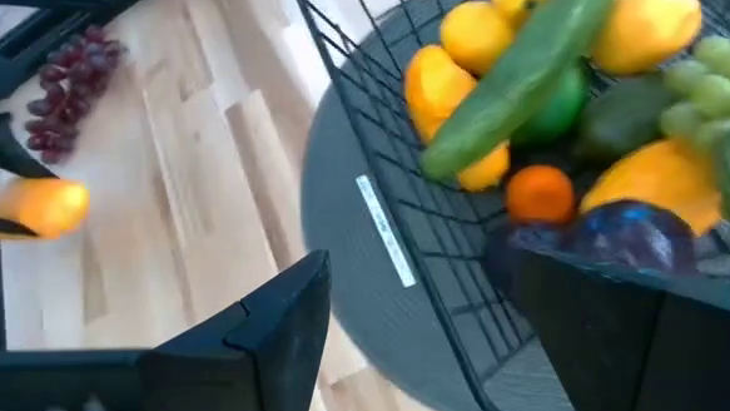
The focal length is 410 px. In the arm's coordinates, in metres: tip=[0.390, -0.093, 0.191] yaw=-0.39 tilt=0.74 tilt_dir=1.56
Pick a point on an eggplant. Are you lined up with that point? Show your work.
Eggplant: at (632, 233)
Going straight down, the gripper lands at: (494, 305)
Error right in the picture ≈ 0.070 m
Error up in the picture ≈ 0.024 m
Picture right, in the arm's axes = (cos(yaw), sin(yaw)) = (cos(-0.39), sin(-0.39)) = (0.925, -0.380)
Picture up, in the arm's axes = (-sin(yaw), cos(yaw)) = (0.380, 0.925)
Move = error right × picture right + error up × picture up = 0.070 × (0.925, -0.380) + 0.024 × (0.380, 0.925) = (0.074, -0.004) m
Target = tip + move = (0.390, -0.093) + (0.074, -0.004) = (0.464, -0.097) m
Distance to move = √(0.074² + (-0.004)²) = 0.074 m
Lined up (within 0.02 m)? 0.074 ≥ 0.02, so no
